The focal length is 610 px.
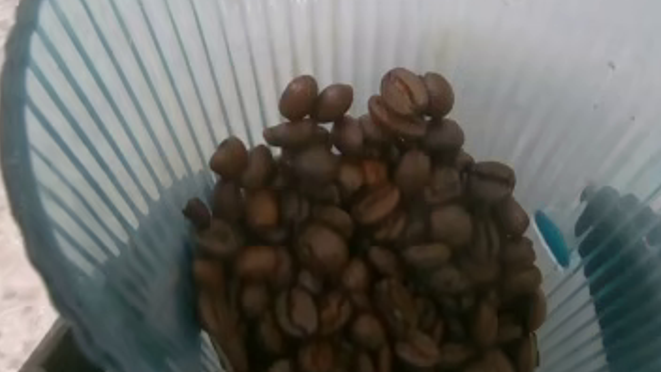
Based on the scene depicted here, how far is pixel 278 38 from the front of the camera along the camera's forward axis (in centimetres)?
13.1

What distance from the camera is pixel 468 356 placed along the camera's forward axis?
11.1 centimetres

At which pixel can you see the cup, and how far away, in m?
(502, 38), 0.137 m

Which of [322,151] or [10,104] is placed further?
[322,151]

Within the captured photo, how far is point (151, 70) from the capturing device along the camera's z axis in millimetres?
107

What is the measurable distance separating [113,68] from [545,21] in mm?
89

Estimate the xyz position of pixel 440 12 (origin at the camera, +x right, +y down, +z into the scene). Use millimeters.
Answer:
(24, -38, 137)

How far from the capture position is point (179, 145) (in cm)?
11.5

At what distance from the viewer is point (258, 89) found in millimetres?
132

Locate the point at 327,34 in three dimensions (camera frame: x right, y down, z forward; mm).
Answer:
(0, -33, 135)

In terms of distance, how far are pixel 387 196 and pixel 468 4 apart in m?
0.049

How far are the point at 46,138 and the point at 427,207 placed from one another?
0.068 meters

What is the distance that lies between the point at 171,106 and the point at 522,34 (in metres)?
0.077

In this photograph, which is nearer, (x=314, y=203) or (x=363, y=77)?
(x=314, y=203)

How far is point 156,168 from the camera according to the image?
10.8 centimetres

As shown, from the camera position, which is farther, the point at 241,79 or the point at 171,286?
the point at 241,79

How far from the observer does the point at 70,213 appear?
8.4cm

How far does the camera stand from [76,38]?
0.091 m
